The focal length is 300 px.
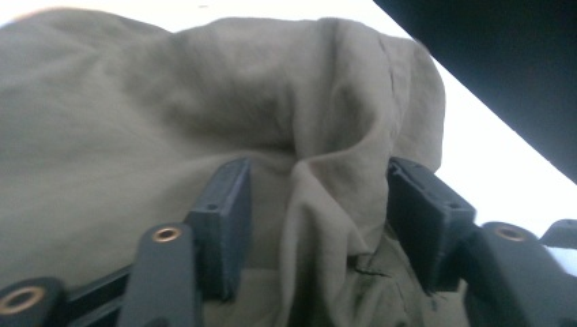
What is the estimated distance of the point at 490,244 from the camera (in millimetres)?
61

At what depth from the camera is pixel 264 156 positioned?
3.97 inches

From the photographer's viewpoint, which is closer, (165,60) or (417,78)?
(417,78)

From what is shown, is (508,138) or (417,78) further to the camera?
(508,138)

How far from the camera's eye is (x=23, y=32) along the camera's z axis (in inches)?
6.03

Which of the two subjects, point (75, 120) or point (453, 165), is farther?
point (453, 165)

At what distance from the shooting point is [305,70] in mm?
99

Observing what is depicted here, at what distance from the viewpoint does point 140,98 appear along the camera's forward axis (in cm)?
13.4

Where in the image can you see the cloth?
(340, 198)

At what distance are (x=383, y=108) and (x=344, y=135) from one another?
0.043 ft

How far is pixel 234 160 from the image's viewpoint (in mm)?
96

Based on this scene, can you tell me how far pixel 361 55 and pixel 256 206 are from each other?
0.057 m

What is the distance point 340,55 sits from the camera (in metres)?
0.093

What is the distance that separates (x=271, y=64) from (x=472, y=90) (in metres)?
0.389

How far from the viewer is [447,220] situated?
0.067 m

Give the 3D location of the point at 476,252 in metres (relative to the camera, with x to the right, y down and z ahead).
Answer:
(0.040, 0.019, 0.062)

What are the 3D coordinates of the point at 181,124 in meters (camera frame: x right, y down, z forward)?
(-0.045, -0.016, 0.123)
